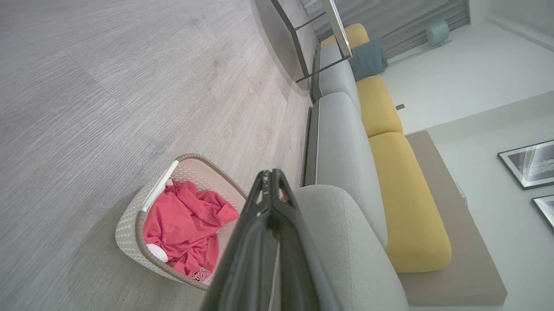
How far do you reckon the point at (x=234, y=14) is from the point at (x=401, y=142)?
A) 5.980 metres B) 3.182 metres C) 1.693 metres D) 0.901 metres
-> C) 1.693 metres
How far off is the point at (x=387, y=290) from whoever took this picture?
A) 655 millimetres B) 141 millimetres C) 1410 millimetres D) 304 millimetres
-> A) 655 millimetres
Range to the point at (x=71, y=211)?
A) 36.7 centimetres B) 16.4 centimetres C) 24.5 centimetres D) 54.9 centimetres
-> A) 36.7 centimetres
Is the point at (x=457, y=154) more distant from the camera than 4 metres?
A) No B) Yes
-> A) No
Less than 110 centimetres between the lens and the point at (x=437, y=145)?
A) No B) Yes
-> A) No
